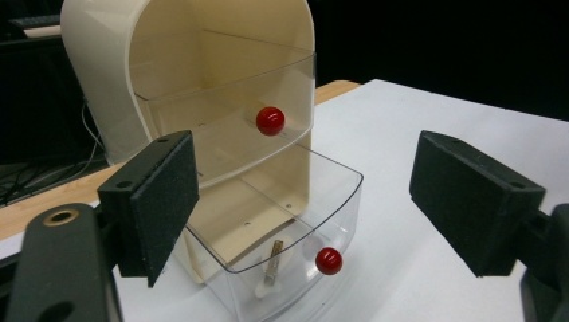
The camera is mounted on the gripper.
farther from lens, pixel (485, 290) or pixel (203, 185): pixel (485, 290)
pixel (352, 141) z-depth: 42.3 cm
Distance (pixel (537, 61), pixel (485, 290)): 67.4 cm
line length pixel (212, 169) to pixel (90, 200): 25.7 cm
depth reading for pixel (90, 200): 34.8 cm
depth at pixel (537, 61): 64.8 cm
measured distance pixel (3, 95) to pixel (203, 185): 178.7 cm
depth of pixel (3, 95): 137.7 cm
